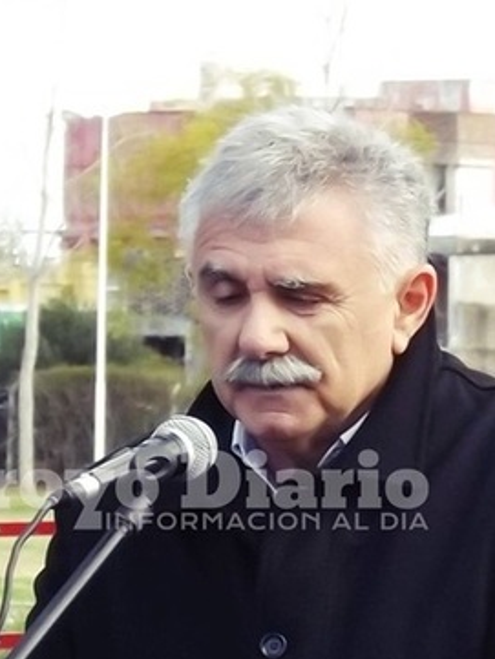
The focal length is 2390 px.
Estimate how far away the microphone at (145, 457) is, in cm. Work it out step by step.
Opposite edges: (50, 497), (217, 457)
Physical span across the view ≈ 20.3 cm
Apparent span = sqrt((217 - 50)^2 + (497 - 457)^2) = 172 px
Depth = focal length * physical span / apparent span = 2390 * 20.3 / 172 = 282.1 cm
